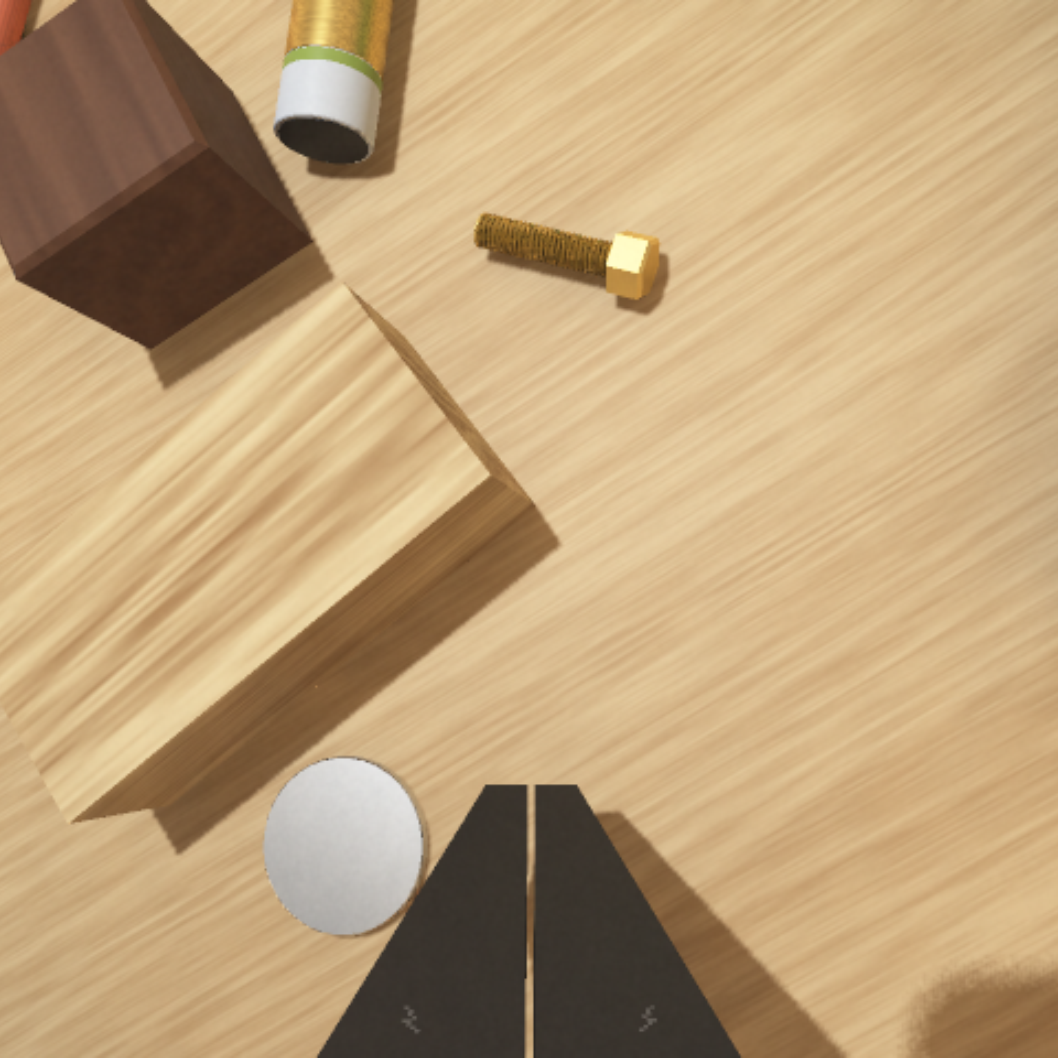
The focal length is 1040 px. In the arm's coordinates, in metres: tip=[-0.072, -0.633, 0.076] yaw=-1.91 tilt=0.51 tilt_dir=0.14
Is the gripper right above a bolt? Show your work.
Bolt: at (576, 252)
Where the gripper would land: (552, 823)
Offset right in the image ≈ 0.005 m
Offset up in the image ≈ 0.076 m
Image right, in the arm's axes = (cos(yaw), sin(yaw)) = (cos(-1.91), sin(-1.91)) = (-0.333, -0.943)
Image up, in the arm's axes = (-sin(yaw), cos(yaw)) = (0.943, -0.333)
Move = offset right · image right + offset up · image up = 0.005 · (-0.333, -0.943) + 0.076 · (0.943, -0.333) = (0.070, -0.030) m
Goal = tip + move = (-0.072, -0.633) + (0.070, -0.030) = (-0.002, -0.663) m
Length of the move = √(0.070² + (-0.030)²) = 0.076 m
Lined up (within 0.02 m)? 0.076 ≥ 0.02, so no
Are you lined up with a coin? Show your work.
Coin: at (344, 845)
Where the gripper would land: (552, 823)
Offset right in the image ≈ -0.027 m
Offset up in the image ≈ -0.003 m
Image right, in the arm's axes = (cos(yaw), sin(yaw)) = (cos(-1.91), sin(-1.91)) = (-0.333, -0.943)
Image up, in the arm's axes = (-sin(yaw), cos(yaw)) = (0.943, -0.333)
Move = offset right · image right + offset up · image up = -0.027 · (-0.333, -0.943) + (-0.003) · (0.943, -0.333) = (0.006, 0.026) m
Goal = tip + move = (-0.072, -0.633) + (0.006, 0.026) = (-0.066, -0.607) m
Length of the move = √(0.006² + 0.026²) = 0.027 m
Lined up (within 0.02 m)? 0.027 ≥ 0.02, so no
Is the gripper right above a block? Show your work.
Block: at (239, 563)
Where the gripper would land: (552, 823)
Offset right in the image ≈ -0.034 m
Offset up in the image ≈ 0.033 m
Image right, in the arm's axes = (cos(yaw), sin(yaw)) = (cos(-1.91), sin(-1.91)) = (-0.333, -0.943)
Image up, in the arm's axes = (-sin(yaw), cos(yaw)) = (0.943, -0.333)
Move = offset right · image right + offset up · image up = -0.034 · (-0.333, -0.943) + 0.033 · (0.943, -0.333) = (0.042, 0.021) m
Goal = tip + move = (-0.072, -0.633) + (0.042, 0.021) = (-0.030, -0.612) m
Length of the move = √(0.042² + 0.021²) = 0.047 m
Lined up (within 0.02 m)? 0.047 ≥ 0.02, so no
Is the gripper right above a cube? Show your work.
Cube: at (122, 170)
Where the gripper would land: (552, 823)
Offset right in the image ≈ -0.048 m
Offset up in the image ≈ 0.081 m
Image right, in the arm's axes = (cos(yaw), sin(yaw)) = (cos(-1.91), sin(-1.91)) = (-0.333, -0.943)
Image up, in the arm's axes = (-sin(yaw), cos(yaw)) = (0.943, -0.333)
Move = offset right · image right + offset up · image up = -0.048 · (-0.333, -0.943) + 0.081 · (0.943, -0.333) = (0.092, 0.018) m
Goal = tip + move = (-0.072, -0.633) + (0.092, 0.018) = (0.020, -0.615) m
Length of the move = √(0.092² + 0.018²) = 0.094 m
Lined up (within 0.02 m)? 0.094 ≥ 0.02, so no
